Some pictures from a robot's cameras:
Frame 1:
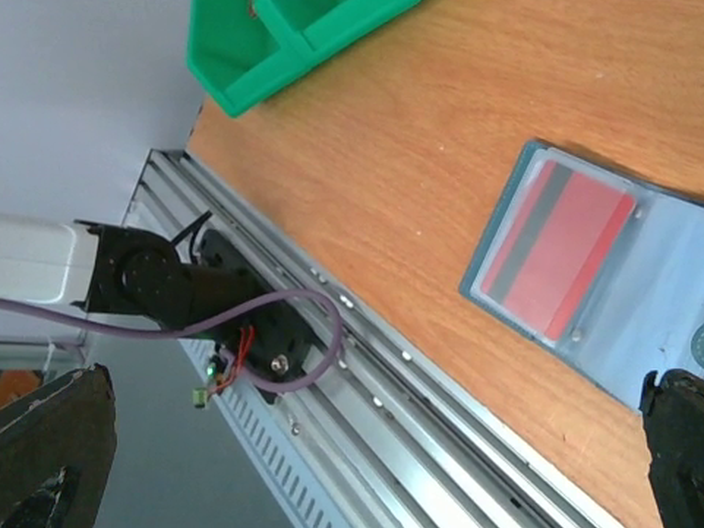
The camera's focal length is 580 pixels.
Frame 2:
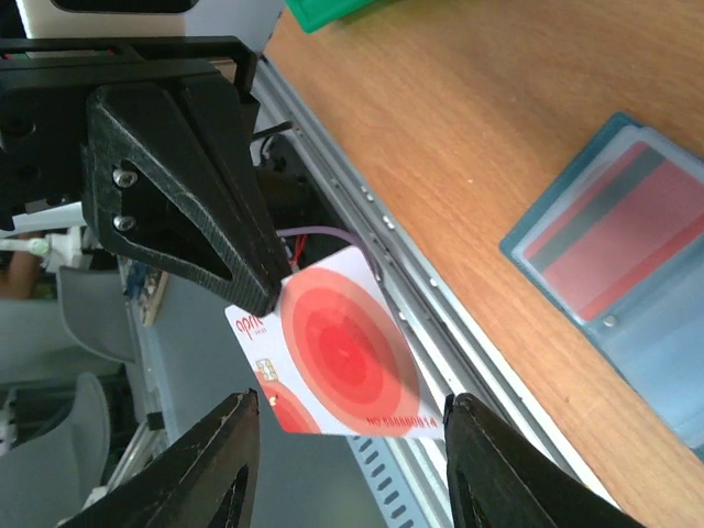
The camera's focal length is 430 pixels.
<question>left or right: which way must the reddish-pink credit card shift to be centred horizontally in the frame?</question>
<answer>left</answer>
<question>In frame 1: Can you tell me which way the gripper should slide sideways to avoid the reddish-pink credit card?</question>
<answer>left</answer>
